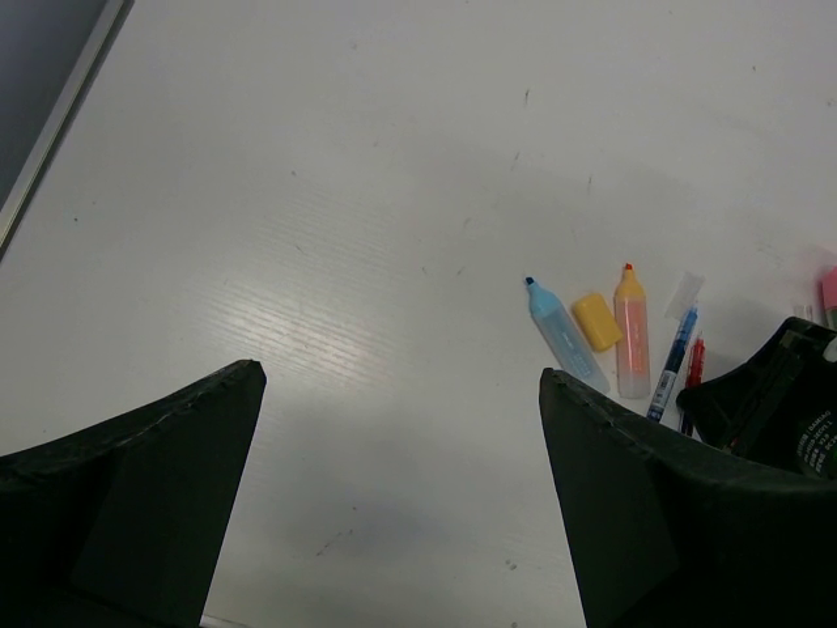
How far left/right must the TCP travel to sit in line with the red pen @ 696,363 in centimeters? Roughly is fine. Something like 23 centimeters to the right.
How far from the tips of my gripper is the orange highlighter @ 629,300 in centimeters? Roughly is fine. approx 30 centimeters
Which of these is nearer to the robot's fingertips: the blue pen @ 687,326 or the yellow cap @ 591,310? It's the yellow cap that's closer.
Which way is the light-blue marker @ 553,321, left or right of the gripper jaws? Going by the photo, right.
